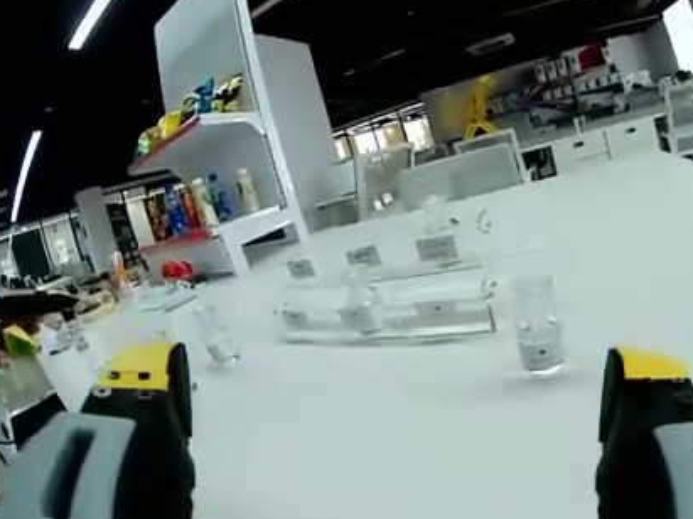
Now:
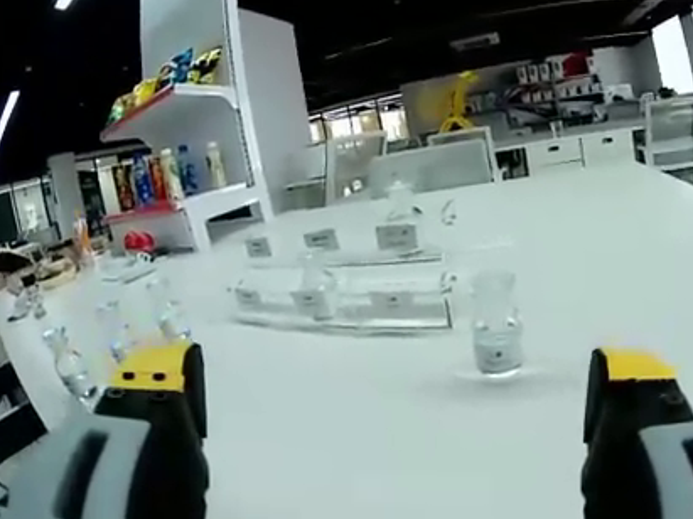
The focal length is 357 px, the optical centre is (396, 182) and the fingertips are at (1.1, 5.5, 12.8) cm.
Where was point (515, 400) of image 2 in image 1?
[559, 395]
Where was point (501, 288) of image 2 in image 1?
[540, 289]
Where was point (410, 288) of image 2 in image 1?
[453, 297]
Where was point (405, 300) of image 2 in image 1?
[449, 308]
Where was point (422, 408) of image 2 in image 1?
[472, 409]
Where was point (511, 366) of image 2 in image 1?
[554, 362]
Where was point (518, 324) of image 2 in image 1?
[559, 322]
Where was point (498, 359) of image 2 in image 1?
[542, 357]
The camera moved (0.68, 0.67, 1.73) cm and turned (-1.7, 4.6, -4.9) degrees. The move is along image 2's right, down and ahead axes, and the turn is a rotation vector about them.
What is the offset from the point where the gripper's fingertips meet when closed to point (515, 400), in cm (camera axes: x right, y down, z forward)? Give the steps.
In image 1: (559, 395)
Lens distortion: too large to triangulate
Depth ≈ 23.2 cm
Right of the camera ≈ 9.4 cm
Down from the camera ≈ 17.2 cm
Offset = (right, down, depth) - fingertips = (9.4, 17.2, 23.2) - (1.1, 5.5, 12.8) = (8.3, 11.7, 10.4) cm
If I closed now, would that point be between the fingertips? no
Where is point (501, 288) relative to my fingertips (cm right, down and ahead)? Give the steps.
In image 1: (540, 289)
Lens distortion: too large to triangulate
Depth ≈ 26.2 cm
Right of the camera ≈ 8.2 cm
Down from the camera ≈ 8.3 cm
Offset = (right, down, depth) - fingertips = (8.2, 8.3, 26.2) - (1.1, 5.5, 12.8) = (7.1, 2.8, 13.4) cm
If I closed now, would that point be between the fingertips? no
